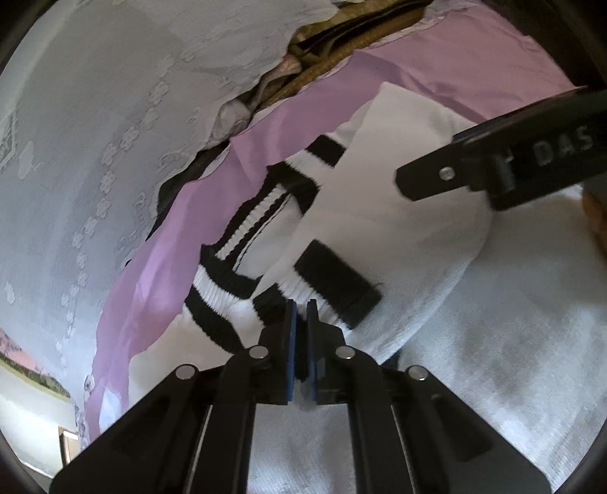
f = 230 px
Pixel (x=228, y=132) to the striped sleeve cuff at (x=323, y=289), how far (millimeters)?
432 millimetres.
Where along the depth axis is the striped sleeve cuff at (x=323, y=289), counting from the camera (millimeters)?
129 millimetres.
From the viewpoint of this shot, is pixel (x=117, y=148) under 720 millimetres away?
Yep.
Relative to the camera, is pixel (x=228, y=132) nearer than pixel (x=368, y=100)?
Nope.
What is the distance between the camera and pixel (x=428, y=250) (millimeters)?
108 millimetres.
